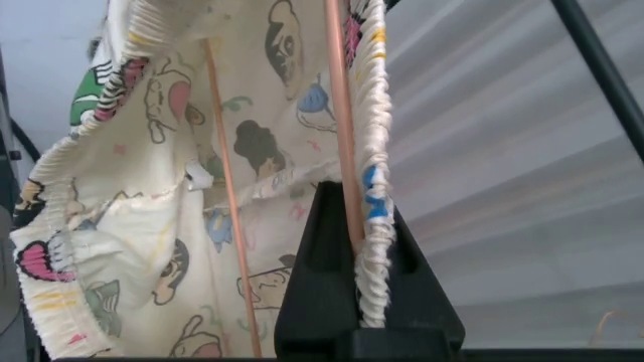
How far away from the viewer does the point at (560, 56) sit? (Unit: m) Number only.
0.752
If you measured straight from the point at (579, 103) to the point at (29, 70) with a ruler, what would you get? (Unit: m) Number only.
1.499
Need depth of the point at (528, 35) from the camera. (Unit: m) Number only.
0.795
